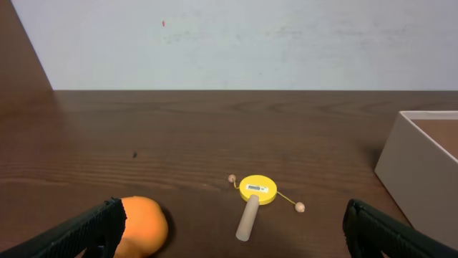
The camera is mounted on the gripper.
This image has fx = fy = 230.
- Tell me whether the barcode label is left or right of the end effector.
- Right
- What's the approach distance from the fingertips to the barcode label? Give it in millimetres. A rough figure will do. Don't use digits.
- One hundred seventy-four millimetres
